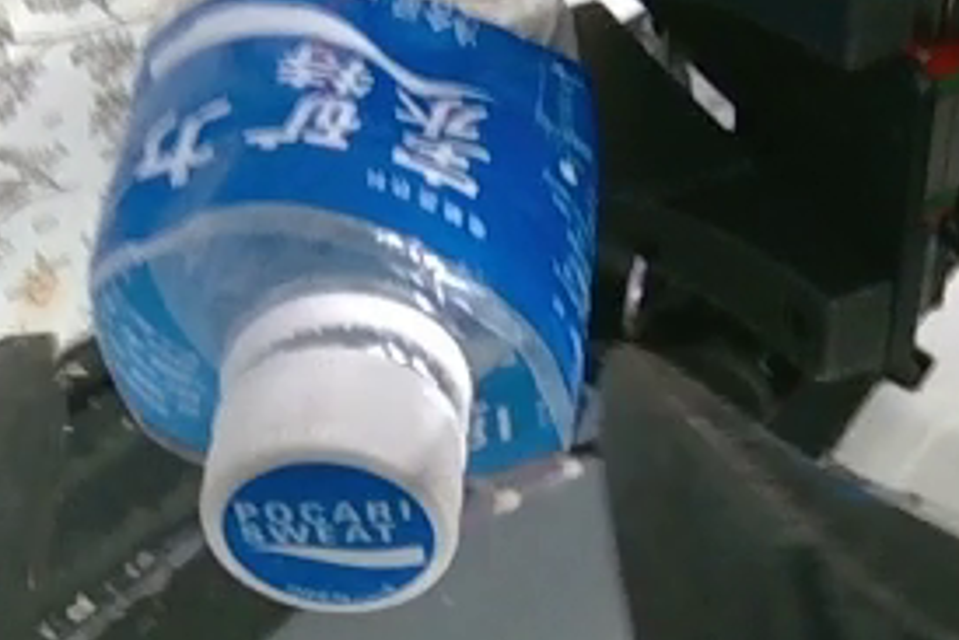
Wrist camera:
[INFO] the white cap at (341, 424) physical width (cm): 2.9
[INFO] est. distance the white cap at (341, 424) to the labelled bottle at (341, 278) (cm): 2.5
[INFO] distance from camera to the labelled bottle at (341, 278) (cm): 17.0
